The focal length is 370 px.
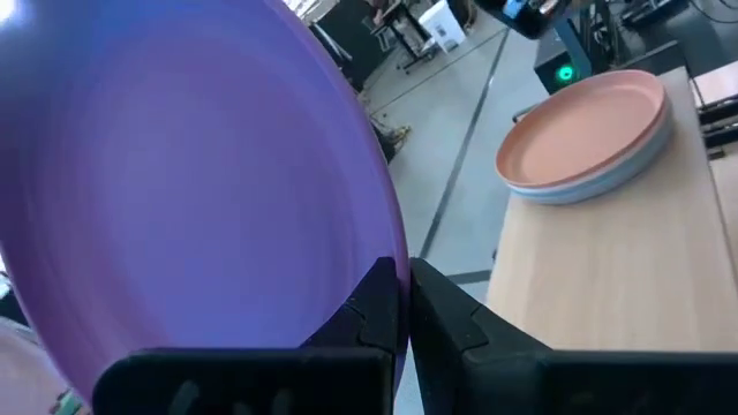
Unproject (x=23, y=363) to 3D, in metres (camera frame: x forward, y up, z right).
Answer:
(3.326, -1.373, -3.121)

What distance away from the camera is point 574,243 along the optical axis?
0.362 metres

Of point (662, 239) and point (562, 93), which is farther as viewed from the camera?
point (562, 93)

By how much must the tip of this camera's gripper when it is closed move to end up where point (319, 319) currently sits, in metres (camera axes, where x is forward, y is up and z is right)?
(0.025, -0.020, -0.029)

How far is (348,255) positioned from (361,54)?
239.84 inches

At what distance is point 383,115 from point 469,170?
2.535 meters

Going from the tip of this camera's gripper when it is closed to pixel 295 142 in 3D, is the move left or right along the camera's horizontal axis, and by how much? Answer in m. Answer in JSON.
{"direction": "left", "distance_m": 0.035}

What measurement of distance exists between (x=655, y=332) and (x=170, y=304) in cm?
30.8

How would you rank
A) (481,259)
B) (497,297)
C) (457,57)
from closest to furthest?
(497,297), (481,259), (457,57)

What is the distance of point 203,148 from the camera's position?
140 millimetres

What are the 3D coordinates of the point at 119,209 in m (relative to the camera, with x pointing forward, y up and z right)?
(0.160, 0.001, -0.109)

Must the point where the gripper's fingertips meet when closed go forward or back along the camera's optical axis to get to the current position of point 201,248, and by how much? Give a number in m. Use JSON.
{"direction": "forward", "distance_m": 0.043}

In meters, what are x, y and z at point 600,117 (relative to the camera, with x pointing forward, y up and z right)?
(0.439, 0.111, 0.271)

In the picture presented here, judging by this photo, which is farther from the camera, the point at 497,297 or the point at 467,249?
the point at 467,249

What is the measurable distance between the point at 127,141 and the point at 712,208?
15.65 inches

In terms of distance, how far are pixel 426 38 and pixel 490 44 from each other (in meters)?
1.163

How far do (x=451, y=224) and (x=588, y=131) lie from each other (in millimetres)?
2082

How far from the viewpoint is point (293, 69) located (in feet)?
0.364

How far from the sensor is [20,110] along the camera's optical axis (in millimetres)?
148

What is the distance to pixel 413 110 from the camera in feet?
15.619

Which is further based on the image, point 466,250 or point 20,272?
point 466,250

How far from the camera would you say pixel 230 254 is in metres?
0.149

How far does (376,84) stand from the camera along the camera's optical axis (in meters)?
5.820

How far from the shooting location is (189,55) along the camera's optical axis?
0.128 m

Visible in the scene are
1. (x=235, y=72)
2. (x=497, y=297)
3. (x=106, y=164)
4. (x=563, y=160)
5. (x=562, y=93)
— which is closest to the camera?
(x=235, y=72)

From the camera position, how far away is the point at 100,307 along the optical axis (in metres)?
0.167

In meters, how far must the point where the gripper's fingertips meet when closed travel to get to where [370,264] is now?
0.014
